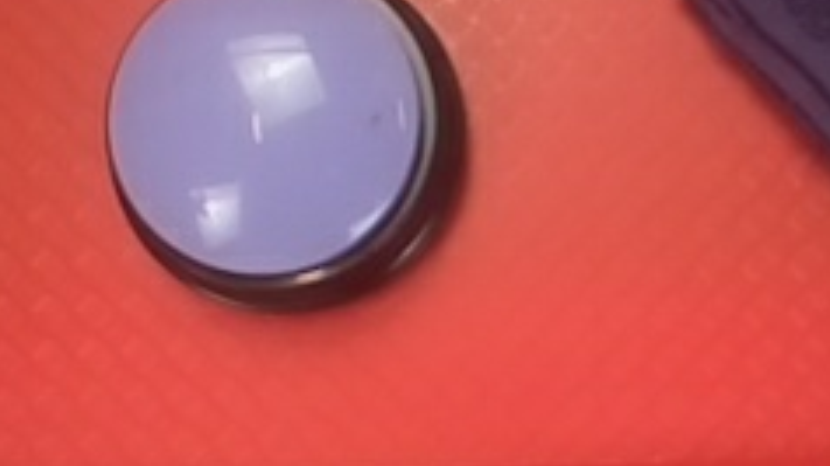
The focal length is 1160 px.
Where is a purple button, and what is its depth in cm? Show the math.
Pixel: (288, 110)
Edge pixels: (110, 131), (460, 131)
Size in the image = 460 - 110 = 350 px
Real size ≈ 8.1 cm
Depth = focal length × real size / size in the image = 1160 × 8.1 / 350 = 26.8 cm
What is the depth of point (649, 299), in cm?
29.4
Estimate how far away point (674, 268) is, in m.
0.294
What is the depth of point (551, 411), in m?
0.294
